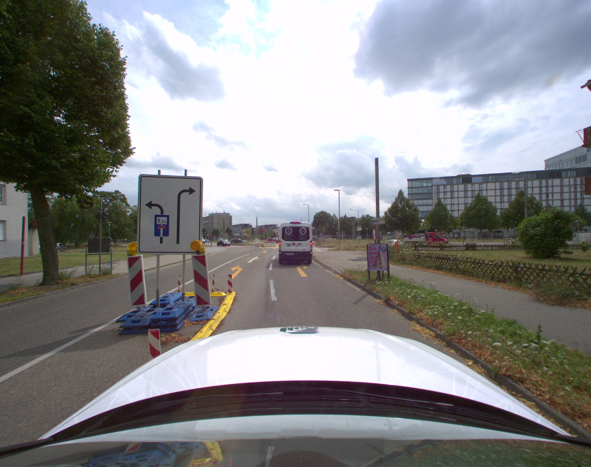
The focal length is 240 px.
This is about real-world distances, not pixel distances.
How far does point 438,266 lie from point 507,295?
4.07 meters

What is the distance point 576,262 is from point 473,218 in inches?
2636

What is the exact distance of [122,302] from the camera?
6223 millimetres

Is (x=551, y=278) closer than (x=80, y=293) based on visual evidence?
Yes

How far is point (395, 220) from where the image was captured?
6541cm

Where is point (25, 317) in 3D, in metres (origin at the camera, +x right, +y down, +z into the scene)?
(-5.83, 1.80, 5.11)

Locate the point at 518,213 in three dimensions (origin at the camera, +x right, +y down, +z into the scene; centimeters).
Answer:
(5727, -517, 6048)

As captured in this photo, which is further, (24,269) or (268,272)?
(24,269)

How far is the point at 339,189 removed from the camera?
28158 mm

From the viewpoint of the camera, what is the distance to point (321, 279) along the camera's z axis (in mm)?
8865

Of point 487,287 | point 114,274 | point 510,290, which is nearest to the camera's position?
point 510,290

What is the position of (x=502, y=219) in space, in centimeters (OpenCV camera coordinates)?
(5491, -356, 6246)

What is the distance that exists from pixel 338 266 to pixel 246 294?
618cm

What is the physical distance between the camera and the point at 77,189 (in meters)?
8.74

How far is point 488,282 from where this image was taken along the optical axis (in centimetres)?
693

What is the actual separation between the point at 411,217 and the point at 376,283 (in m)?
67.4

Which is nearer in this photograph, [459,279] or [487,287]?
[487,287]

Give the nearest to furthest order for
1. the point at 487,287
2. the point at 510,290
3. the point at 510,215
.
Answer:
1. the point at 510,290
2. the point at 487,287
3. the point at 510,215

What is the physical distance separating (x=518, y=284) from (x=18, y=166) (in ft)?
49.2

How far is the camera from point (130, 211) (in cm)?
6150

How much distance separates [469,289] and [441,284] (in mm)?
770

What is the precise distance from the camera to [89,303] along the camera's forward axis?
240 inches

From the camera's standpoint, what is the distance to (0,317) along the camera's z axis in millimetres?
5207
